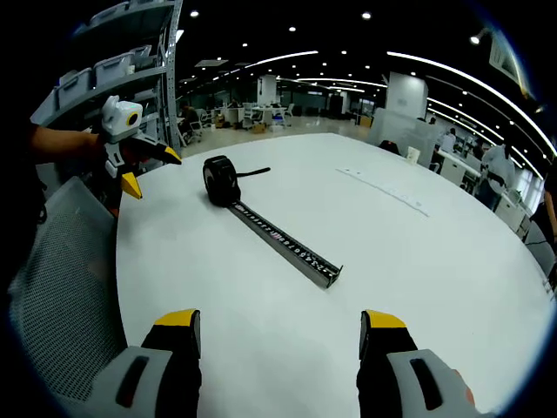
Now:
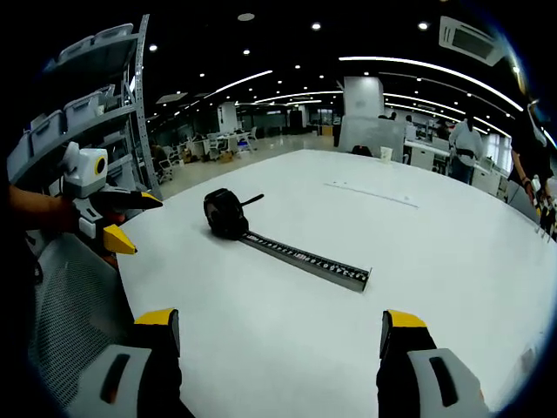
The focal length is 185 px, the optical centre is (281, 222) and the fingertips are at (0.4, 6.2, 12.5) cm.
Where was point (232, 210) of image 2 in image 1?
[226, 178]
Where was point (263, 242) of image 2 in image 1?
[247, 214]
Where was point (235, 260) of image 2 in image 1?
[218, 227]
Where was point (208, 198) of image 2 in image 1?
[207, 162]
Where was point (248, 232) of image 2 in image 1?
[238, 201]
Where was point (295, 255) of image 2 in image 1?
[272, 233]
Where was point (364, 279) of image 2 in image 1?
[332, 276]
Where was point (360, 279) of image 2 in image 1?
[327, 274]
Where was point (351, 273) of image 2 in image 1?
[320, 265]
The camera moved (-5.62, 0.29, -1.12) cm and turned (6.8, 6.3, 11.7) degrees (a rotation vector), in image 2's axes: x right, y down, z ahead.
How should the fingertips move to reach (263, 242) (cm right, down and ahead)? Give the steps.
In image 1: (247, 214)
Lens distortion: small
With the camera's turn undone = (247, 214) rotated by (-6.8, -6.3, -11.7) degrees = (227, 245)
Shift in x = 227 - 263 = -36 px
Pixels from centre = 227 - 281 = -54 px
Depth = (focal length * move right - pixels from centre * move ahead) / shift = (185 * (-5.62) - (-54) * (-1.12)) / (-36) = (-1039.7 - 60.48) / (-36) = -1100.18 / (-36) = 30.6 cm
Right of the camera = (x - centre x) * depth / focal length = (263 - 281) * 30.6 / 185 = -3.0 cm
Down from the camera = (y - centre y) * depth / focal length = (242 - 222) * 30.6 / 185 = 3.3 cm
Offset = (right, down, depth) - fingertips = (-3.0, 3.3, 30.6) - (0.4, 6.2, 12.5) = (-3.4, -2.9, 18.1) cm
Between the fingers? no
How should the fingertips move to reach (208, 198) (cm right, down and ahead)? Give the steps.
In image 1: (207, 162)
Lens distortion: too large to triangulate
Depth by eye ≈ 32.0 cm
Right of the camera ≈ -13.4 cm
Down from the camera ≈ -4.5 cm
Offset = (right, down, depth) - fingertips = (-13.4, -4.5, 32.0) - (0.4, 6.2, 12.5) = (-13.8, -10.7, 19.5) cm
Between the fingers? no
